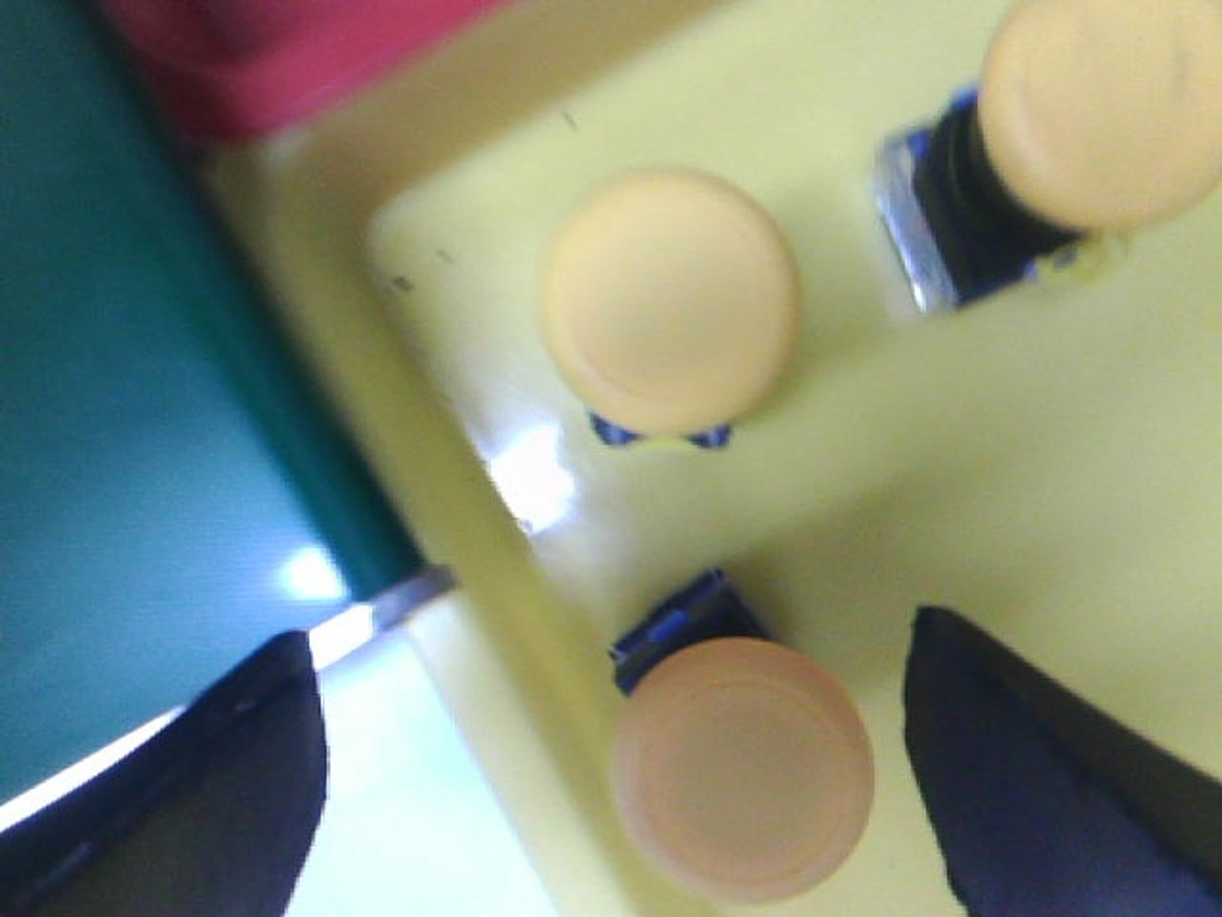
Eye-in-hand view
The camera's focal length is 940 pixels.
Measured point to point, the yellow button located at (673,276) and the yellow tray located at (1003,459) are 108 mm apart.
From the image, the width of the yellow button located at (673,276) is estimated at 37 mm.
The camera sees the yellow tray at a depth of 206 mm.
